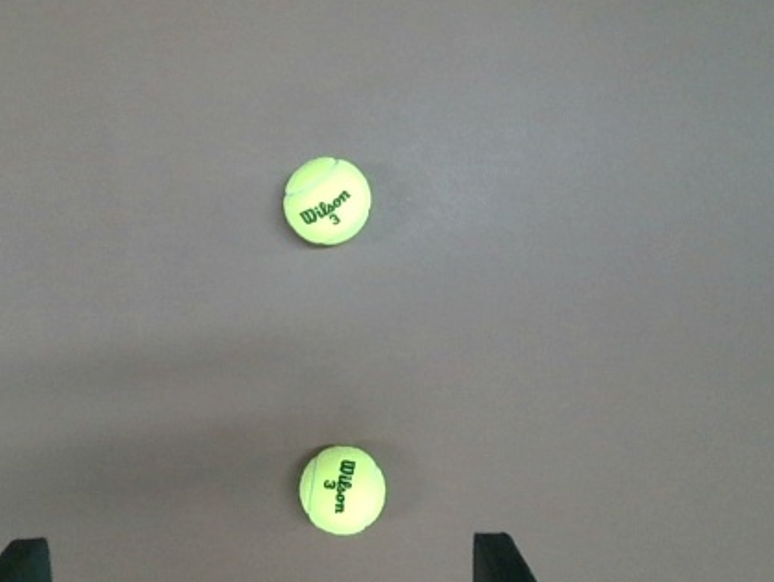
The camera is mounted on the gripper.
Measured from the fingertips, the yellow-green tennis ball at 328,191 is 40cm away.
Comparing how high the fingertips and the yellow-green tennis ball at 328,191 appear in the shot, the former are lower.
